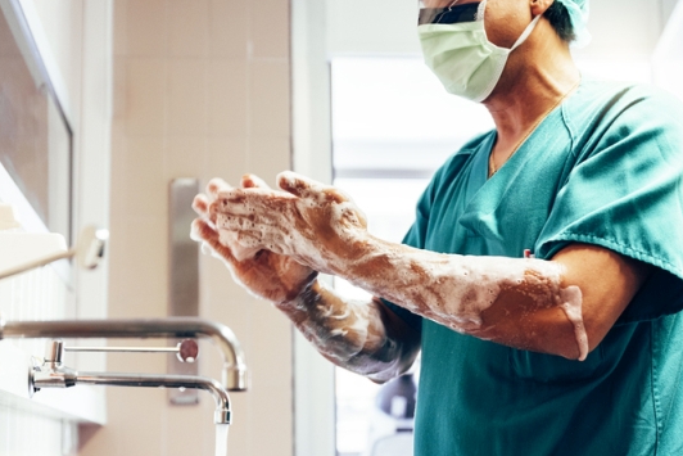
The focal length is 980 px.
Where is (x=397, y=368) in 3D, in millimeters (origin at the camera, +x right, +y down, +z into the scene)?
(92, 230, 1606)

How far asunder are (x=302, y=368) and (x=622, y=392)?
1499 mm

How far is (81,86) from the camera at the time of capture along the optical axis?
104 inches

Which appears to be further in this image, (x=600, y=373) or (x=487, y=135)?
(x=487, y=135)

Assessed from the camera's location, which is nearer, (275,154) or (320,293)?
(320,293)

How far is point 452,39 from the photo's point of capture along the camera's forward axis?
1.47m

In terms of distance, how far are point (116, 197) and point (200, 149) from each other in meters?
0.26

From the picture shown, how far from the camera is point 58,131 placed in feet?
7.50

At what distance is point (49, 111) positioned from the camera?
215 cm

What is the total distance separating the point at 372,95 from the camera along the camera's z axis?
3.99 m

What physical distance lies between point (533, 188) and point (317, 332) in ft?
1.33

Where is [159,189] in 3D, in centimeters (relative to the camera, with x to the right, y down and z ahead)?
(-49, -10, 265)

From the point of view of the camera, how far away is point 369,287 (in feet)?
3.77

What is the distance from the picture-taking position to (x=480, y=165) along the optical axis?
4.90ft

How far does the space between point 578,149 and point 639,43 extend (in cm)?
173

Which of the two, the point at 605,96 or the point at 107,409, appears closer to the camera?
the point at 605,96

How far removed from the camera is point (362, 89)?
3935 millimetres

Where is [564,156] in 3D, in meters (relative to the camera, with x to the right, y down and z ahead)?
(0.29, -0.10, 1.29)

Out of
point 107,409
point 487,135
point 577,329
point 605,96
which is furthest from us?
point 107,409

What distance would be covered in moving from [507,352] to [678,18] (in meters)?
1.55

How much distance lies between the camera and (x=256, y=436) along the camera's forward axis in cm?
257

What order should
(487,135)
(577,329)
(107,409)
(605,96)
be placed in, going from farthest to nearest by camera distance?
(107,409) > (487,135) > (605,96) > (577,329)

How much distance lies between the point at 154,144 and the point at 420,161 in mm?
1646
